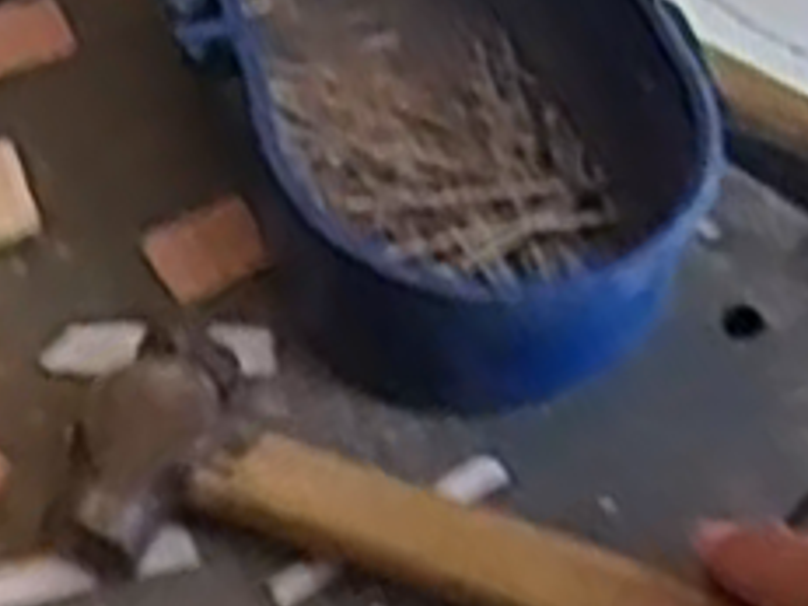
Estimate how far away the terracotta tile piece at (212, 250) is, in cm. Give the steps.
Edge pixels: (154, 274), (259, 227)
Actual span ≈ 2.3 cm
Span in the image = √((259 - 154)² + (274 - 227)²) = 115 px
Focal length ≈ 2150 px
Depth = focal length × actual span / span in the image = 2150 × 2.3 / 115 = 43.0 cm
